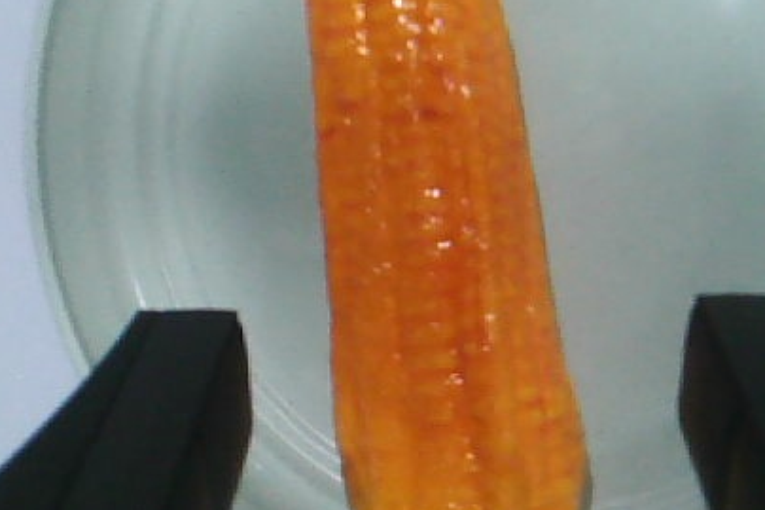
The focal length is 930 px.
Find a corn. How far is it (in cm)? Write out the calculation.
Pixel: (459, 429)
Opposite edges: (323, 236), (536, 199)
Size in the image = √((536 - 323)² + (236 - 199)²) = 216 px
True size ≈ 3.8 cm
Depth = focal length · true size / size in the image = 930 · 3.8 / 216 = 16.4 cm
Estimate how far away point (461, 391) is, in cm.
15.3
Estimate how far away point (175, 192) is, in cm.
20.9
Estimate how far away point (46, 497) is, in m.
0.08
